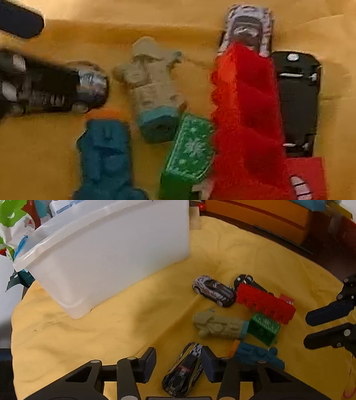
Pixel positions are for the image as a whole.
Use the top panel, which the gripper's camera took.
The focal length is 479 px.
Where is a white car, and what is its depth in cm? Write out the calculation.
Location: (246, 28)
Opposite edges: (223, 28), (273, 30)
Span in the image = sqrt((273 - 223)**2 + (30 - 28)**2) = 50 px
Physical span ~ 2.8 cm
Depth = focal length * physical span / span in the image = 479 * 2.8 / 50 = 26.8 cm
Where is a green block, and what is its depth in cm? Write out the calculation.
Location: (185, 158)
Opposite edges: (167, 154), (211, 166)
Span in the image = sqrt((211 - 167)**2 + (166 - 154)**2) = 46 px
Physical span ~ 2.0 cm
Depth = focal length * physical span / span in the image = 479 * 2.0 / 46 = 20.8 cm
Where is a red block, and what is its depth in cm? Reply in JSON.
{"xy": [246, 134], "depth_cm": 19.3}
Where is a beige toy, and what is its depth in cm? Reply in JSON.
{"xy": [154, 85], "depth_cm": 23.9}
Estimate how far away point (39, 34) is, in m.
0.289
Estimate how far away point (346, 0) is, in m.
0.288
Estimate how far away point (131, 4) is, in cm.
31.0
